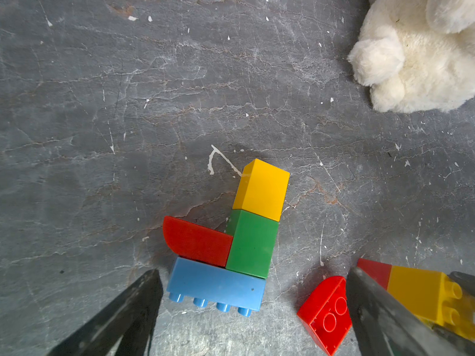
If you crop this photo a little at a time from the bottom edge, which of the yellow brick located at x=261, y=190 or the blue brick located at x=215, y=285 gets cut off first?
the blue brick
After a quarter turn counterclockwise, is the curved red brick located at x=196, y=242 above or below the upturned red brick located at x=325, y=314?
below
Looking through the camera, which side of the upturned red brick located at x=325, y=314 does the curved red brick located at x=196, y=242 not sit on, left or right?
right
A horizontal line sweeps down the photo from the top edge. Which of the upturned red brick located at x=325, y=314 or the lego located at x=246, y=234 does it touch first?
the lego
